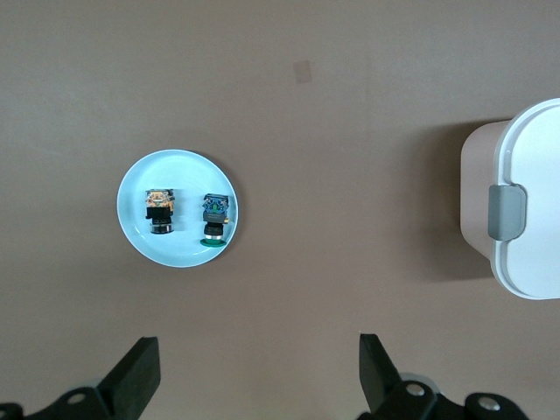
[request] If we only count the gripper's forward direction, how far is the blue plate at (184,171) from the fingertips? Use cm. Round it.
[reply] The fingertips would come level with the blue plate after a forward move of 36 centimeters.
[request] In the image, to point at the blue plate, up or down for the end effector?
[reply] To be aimed dead at the blue plate, I should move in my camera view up.
[request] Does the blue plate lie on the left-hand or right-hand side of the gripper?
[reply] In this image, the blue plate sits on the gripper's left.
